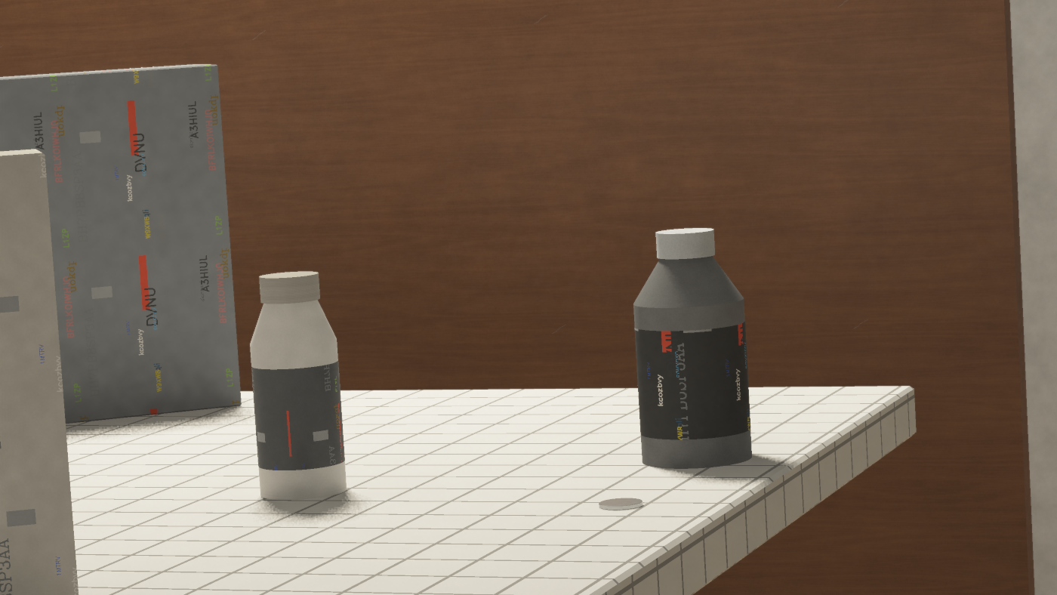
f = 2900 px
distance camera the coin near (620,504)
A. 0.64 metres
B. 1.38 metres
B
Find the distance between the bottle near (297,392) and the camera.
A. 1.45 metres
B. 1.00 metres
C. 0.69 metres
A
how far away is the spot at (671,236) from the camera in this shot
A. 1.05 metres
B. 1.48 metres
B
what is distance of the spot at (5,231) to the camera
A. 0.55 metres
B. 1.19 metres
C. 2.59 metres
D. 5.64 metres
B
